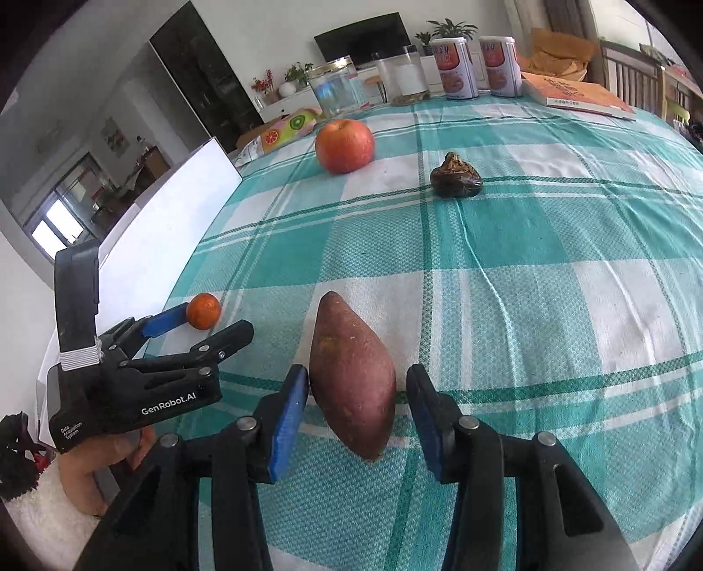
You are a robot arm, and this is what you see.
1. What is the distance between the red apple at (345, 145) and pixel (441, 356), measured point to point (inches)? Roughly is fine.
9
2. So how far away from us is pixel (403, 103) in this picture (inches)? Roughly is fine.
15
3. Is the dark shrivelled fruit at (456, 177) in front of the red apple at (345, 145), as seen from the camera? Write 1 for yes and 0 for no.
1
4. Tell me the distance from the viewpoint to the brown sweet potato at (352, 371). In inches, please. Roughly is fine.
4
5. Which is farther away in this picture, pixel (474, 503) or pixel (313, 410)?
pixel (313, 410)
